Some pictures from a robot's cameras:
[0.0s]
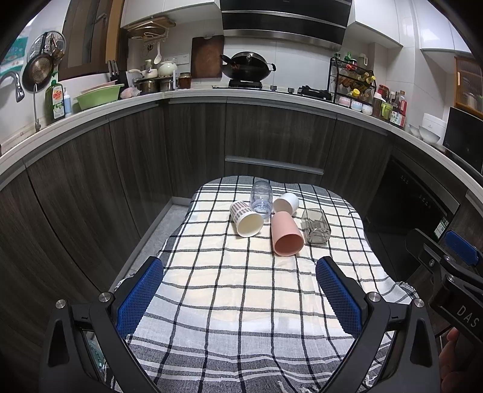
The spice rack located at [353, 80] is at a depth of 931 millimeters.
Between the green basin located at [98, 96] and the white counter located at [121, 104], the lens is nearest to the white counter.
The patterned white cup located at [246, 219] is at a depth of 467 millimeters.
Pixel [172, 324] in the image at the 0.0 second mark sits 274 millimeters from the camera.
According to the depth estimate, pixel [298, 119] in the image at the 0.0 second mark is 870 millimeters from the camera.
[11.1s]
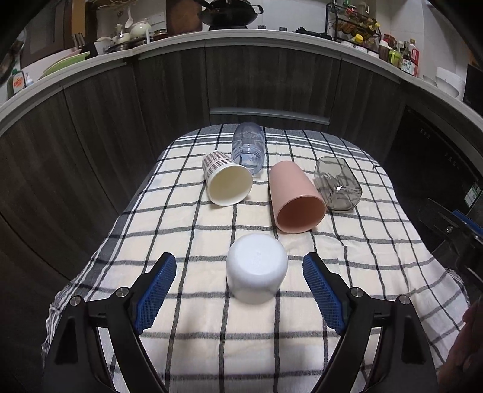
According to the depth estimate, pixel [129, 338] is 44 millimeters from the camera.
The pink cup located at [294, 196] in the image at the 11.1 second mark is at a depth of 226 millimeters.
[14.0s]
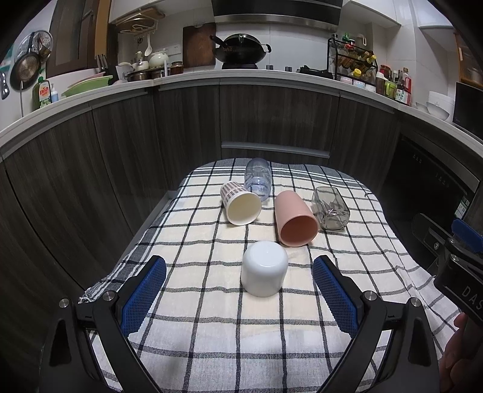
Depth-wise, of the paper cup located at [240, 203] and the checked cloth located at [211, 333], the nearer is the checked cloth.
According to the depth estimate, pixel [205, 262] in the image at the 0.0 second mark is 412 millimeters from the camera.
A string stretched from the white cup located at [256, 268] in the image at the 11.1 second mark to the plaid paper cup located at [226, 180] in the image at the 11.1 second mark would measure 156 millimeters.
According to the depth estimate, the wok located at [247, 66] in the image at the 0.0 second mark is 873 millimeters from the camera.
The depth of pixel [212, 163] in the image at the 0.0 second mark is 1109 millimeters.
